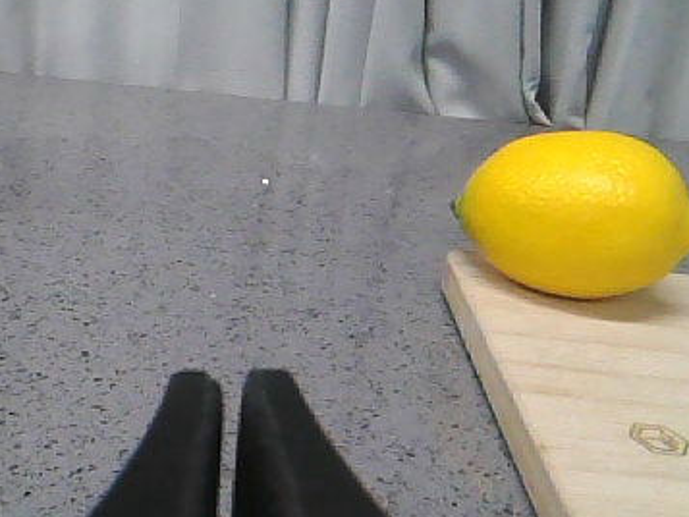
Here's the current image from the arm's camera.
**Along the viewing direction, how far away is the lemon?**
The estimated depth of the lemon from the camera is 35.5 centimetres.

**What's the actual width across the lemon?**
The lemon is roughly 7.7 centimetres across.

